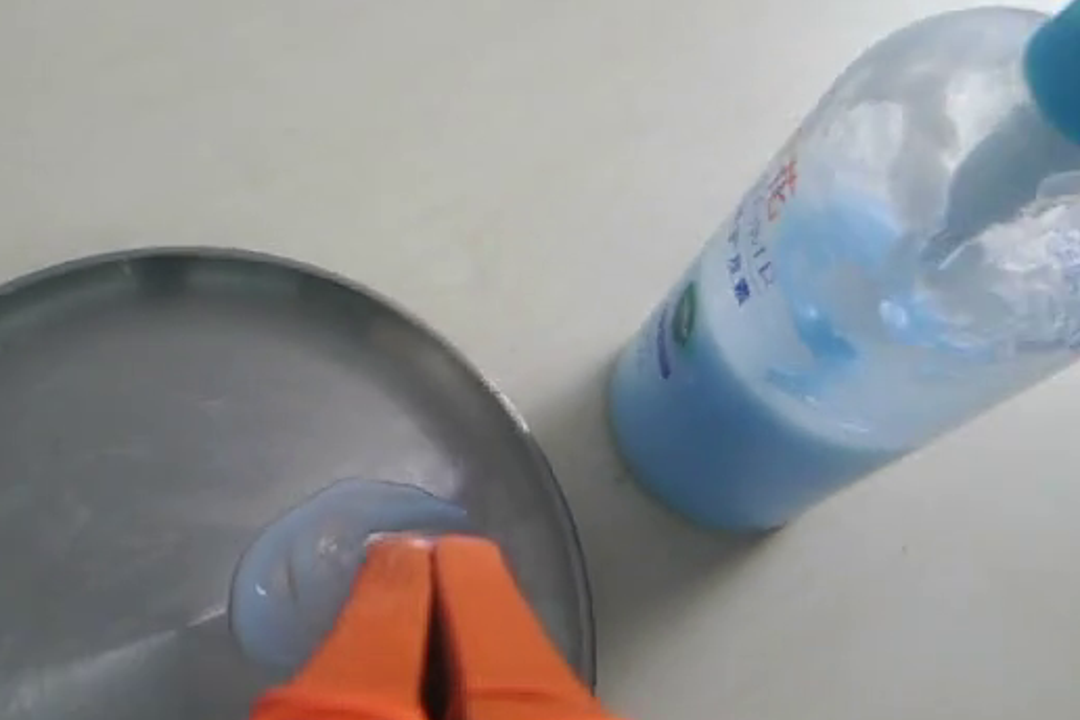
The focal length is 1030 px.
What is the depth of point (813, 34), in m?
0.46
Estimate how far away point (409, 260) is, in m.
0.39
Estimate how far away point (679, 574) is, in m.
0.35
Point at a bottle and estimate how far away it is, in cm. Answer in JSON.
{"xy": [905, 271], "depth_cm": 22.9}
